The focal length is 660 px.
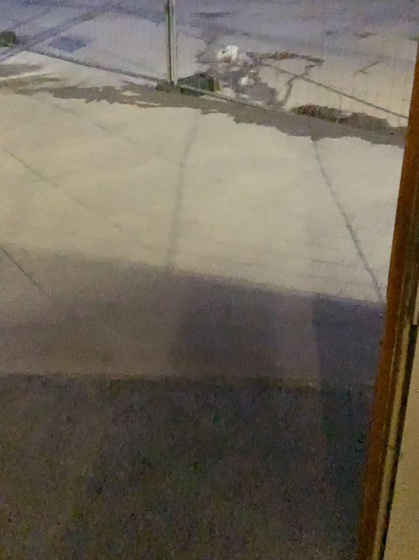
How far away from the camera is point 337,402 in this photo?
7.18ft

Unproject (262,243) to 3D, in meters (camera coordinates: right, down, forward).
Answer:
(0.26, -0.18, 3.29)

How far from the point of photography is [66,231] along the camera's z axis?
3.48 m

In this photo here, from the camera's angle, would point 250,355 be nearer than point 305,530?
No

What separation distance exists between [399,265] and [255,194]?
9.40ft

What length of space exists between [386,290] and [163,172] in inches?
131

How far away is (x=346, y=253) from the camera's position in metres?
3.16

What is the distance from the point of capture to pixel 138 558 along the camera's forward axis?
1684mm

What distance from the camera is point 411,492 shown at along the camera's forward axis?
3.87ft

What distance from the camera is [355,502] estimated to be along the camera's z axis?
1.81 meters

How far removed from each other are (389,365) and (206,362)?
4.37 feet

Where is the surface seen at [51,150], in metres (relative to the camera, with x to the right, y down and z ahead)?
(-1.16, -0.95, 4.78)

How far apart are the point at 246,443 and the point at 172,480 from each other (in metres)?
0.26

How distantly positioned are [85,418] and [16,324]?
670mm

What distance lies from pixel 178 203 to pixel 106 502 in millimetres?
2229

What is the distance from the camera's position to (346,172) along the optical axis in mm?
4164

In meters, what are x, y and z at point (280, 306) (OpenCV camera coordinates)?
(0.30, 0.11, 2.74)

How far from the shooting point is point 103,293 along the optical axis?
2.86 meters

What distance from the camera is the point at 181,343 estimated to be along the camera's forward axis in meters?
2.51
